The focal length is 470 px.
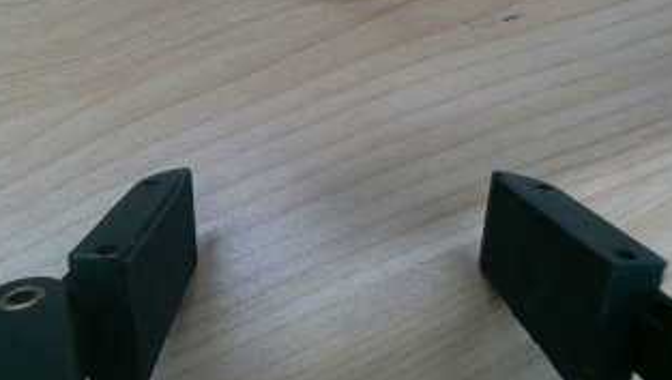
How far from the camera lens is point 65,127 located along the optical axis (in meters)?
0.119

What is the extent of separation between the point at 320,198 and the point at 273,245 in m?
0.017

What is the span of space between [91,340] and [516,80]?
126 millimetres

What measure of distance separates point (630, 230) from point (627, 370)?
0.061 metres

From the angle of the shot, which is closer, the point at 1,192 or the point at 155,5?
the point at 1,192

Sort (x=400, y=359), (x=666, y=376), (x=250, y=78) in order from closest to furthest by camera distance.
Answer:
(x=666, y=376) < (x=400, y=359) < (x=250, y=78)

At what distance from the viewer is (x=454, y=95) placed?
134mm

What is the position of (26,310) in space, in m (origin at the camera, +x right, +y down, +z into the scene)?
(-0.040, 0.016, 0.057)

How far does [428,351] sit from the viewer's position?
10.2 centimetres

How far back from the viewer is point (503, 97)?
13.5 cm

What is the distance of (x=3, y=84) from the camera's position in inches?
4.85

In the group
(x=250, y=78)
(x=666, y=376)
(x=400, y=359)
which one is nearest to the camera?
(x=666, y=376)

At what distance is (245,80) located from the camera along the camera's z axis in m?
0.131

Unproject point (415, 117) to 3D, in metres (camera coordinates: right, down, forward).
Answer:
(0.021, -0.020, 0.129)

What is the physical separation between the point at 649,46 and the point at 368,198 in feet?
0.338

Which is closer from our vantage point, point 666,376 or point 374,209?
point 666,376

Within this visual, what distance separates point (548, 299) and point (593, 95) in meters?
0.084

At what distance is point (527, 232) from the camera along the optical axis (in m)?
0.082

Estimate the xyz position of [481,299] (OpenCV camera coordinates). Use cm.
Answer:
(3.2, 2.4, 10.8)

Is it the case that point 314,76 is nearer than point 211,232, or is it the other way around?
point 211,232

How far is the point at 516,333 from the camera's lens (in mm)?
105

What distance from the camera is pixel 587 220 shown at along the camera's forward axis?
0.246 ft

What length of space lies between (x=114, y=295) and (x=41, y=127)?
0.264 feet
